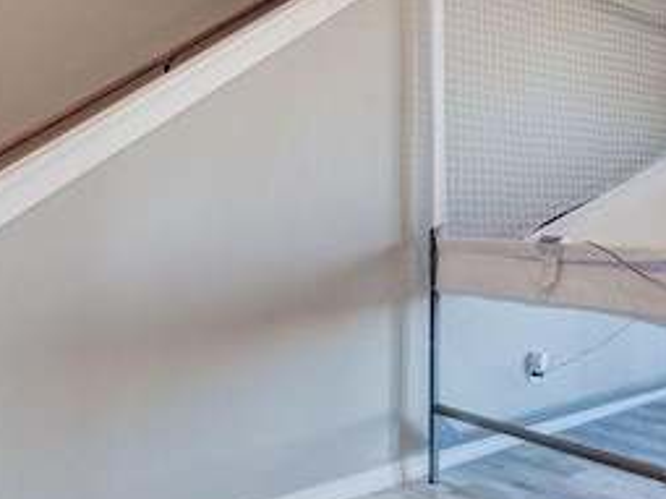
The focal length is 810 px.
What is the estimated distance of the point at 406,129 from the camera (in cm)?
310

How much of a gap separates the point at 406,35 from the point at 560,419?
1888 millimetres

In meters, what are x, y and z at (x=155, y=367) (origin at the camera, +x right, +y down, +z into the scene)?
(-0.50, 0.35, 2.64)

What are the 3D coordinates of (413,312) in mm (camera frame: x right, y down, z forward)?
(324, 239, 3155)

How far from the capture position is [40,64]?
11.9ft

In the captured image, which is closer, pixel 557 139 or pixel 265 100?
pixel 265 100

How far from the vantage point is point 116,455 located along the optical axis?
102 inches

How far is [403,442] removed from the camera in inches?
124

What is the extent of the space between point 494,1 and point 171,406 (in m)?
2.05

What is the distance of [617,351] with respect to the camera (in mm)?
4003

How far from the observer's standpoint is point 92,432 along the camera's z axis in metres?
2.55

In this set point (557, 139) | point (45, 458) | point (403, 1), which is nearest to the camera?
point (45, 458)

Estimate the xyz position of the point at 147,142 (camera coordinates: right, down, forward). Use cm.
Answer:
(-52, -32, 258)

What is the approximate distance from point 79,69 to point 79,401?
1.70 metres

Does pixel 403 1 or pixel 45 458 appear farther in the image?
pixel 403 1

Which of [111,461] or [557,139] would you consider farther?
[557,139]

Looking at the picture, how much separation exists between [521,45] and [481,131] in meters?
0.47

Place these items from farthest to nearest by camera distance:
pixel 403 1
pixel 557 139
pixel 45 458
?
pixel 557 139 > pixel 403 1 > pixel 45 458

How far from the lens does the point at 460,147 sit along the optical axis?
3323mm

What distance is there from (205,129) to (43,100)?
1.25 meters

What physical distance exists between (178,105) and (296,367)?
94cm

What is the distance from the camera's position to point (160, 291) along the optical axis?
103 inches

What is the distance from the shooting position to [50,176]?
7.97ft
